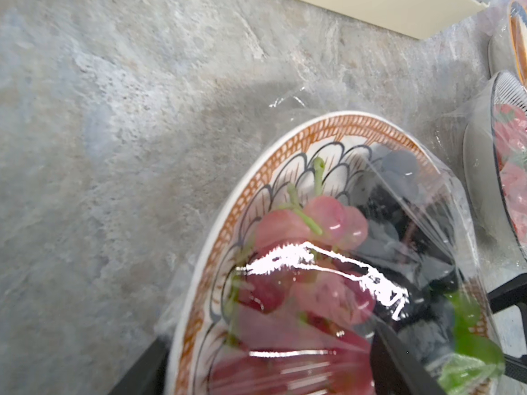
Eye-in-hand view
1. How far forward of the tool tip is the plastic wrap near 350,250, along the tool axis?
29 mm
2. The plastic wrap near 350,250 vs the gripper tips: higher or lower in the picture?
higher
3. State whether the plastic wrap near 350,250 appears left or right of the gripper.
right
